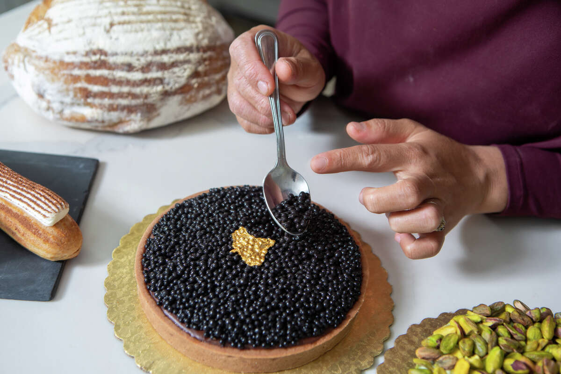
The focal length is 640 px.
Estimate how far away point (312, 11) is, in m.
0.691
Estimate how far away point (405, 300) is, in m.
0.512
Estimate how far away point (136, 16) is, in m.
0.633
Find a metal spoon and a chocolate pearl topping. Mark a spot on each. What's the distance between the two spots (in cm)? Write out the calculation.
Metal spoon: pixel (280, 171), depth ≈ 52.4 cm
Chocolate pearl topping: pixel (241, 288), depth ≈ 46.7 cm
Offset across the image ≈ 9.1 cm
Depth offset = 52.4 - 46.7 = 5.7 cm
Total distance = sqrt(offset across the image^2 + depth offset^2) = sqrt(9.1^2 + 5.7^2) = 10.7 cm
